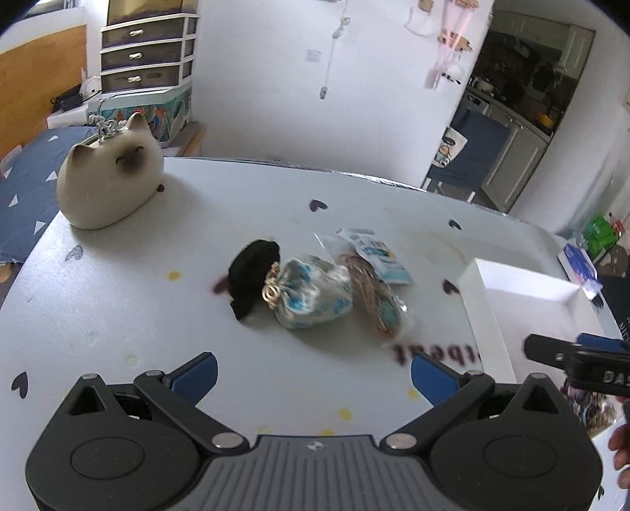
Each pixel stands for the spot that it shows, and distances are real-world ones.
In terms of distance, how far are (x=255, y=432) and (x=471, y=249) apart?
43.2 centimetres

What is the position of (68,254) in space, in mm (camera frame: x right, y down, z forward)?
(-316, -42, 278)

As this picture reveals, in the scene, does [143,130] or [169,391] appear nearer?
[169,391]

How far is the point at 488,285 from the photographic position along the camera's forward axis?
0.382 metres

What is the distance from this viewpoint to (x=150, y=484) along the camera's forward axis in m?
0.041

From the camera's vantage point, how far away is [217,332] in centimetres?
26.8

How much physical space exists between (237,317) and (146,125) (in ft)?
1.018

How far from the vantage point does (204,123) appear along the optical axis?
3.516 ft

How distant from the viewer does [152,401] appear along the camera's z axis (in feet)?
0.240

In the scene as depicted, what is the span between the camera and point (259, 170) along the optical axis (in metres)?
0.460

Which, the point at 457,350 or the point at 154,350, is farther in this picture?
the point at 457,350

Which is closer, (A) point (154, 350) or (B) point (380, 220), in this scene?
(A) point (154, 350)

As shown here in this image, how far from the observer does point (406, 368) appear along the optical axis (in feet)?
0.930

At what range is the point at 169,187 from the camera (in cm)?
39.0

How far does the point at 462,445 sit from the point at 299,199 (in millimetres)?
412

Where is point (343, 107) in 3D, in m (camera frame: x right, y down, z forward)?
(0.121, -0.756, 1.065)

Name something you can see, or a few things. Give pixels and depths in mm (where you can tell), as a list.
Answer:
- table [118,315]: 252 mm
- black scrunchie [254,271]: 276 mm
- clear packet [374,305]
- blue-and-white pouch [315,293]: 263 mm
- card [378,256]: 346 mm

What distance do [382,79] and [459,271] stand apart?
3.273 ft
